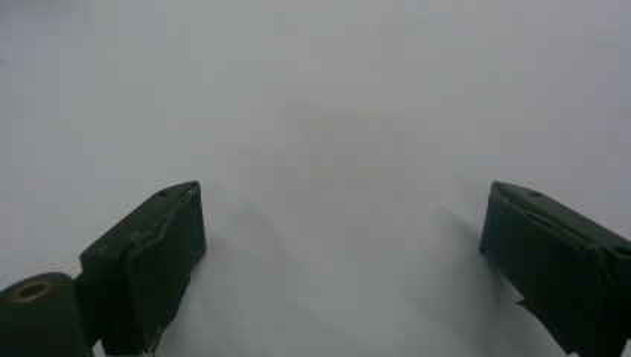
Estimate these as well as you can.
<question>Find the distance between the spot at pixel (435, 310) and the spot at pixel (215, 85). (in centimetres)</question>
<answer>approximately 12.0 centimetres</answer>
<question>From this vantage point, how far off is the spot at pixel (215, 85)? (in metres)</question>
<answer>approximately 0.140 metres</answer>
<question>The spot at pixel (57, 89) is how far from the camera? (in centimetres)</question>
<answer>approximately 13.8 centimetres</answer>
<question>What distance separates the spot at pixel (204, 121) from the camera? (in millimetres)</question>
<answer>approximately 128 millimetres</answer>
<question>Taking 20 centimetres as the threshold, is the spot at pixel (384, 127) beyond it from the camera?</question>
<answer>no</answer>
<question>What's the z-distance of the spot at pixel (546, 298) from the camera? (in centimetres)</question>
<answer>approximately 6.5 centimetres</answer>
